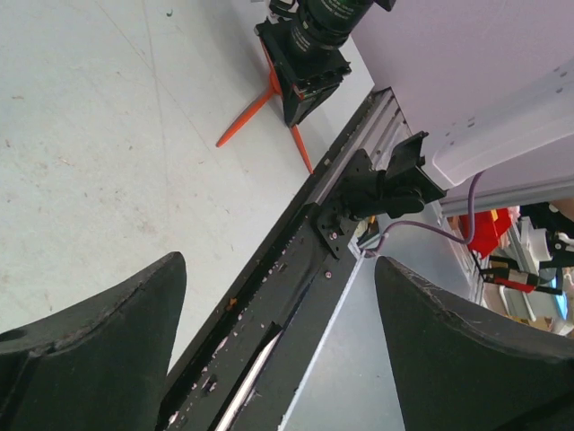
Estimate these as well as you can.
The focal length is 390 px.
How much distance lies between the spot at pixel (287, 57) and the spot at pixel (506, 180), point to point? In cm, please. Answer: ~60 centimeters
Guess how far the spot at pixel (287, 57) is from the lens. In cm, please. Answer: Looks like 42 centimeters.
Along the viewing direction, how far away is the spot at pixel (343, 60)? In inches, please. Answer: Its depth is about 18 inches.
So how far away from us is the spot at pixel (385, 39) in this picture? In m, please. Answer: About 0.72 meters.
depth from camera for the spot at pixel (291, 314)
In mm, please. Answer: The spot at pixel (291, 314) sits about 459 millimeters away.
